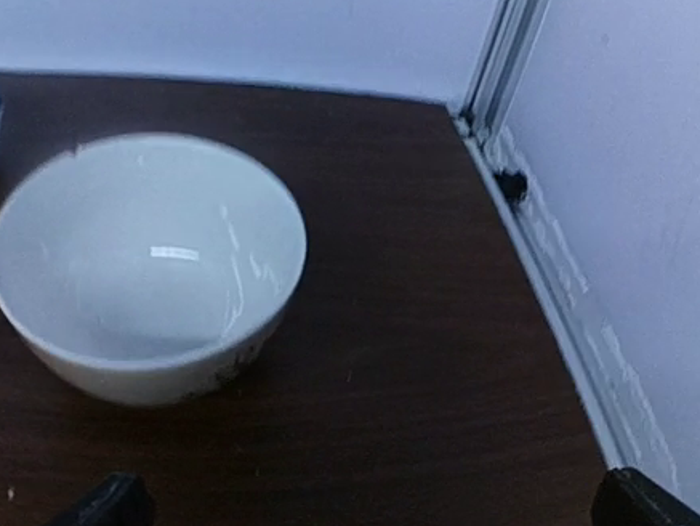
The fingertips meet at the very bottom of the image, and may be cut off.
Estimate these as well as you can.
Operator: How much approach distance remains between the fingertips and the white bowl located at (x=144, y=257)?
A: 136 mm
B: 74 mm
C: 22 mm
D: 41 mm
Robot: A: 136 mm
Operator: side-to-side offset of the white bowl located at (x=144, y=257) from fingertips
A: left: 98 mm
B: right: 98 mm
Robot: A: left: 98 mm
